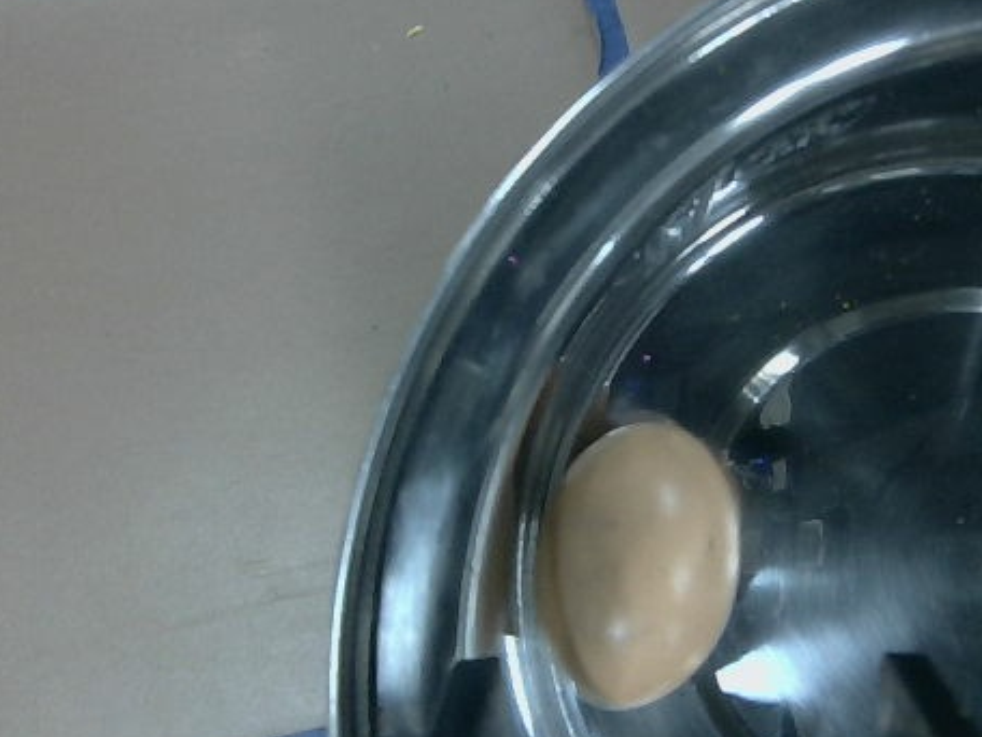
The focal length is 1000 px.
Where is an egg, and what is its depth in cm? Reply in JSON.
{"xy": [636, 572], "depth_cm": 21.5}
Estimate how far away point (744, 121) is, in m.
0.193
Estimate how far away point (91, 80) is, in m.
0.335
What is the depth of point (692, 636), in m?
0.222
